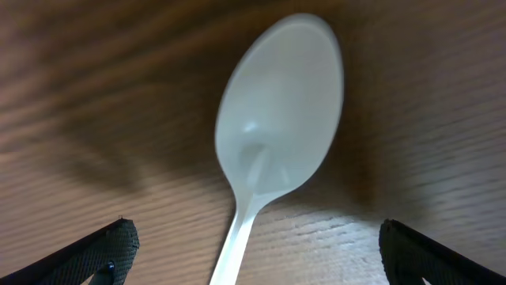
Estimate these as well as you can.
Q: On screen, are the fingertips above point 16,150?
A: no
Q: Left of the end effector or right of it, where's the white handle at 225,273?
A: left
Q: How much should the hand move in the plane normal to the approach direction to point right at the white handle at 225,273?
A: left: 1.3 cm / down: 3.9 cm
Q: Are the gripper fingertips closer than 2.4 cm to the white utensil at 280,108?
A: no
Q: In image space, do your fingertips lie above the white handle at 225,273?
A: yes
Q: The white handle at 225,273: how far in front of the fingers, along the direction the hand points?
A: roughly 1.2 cm
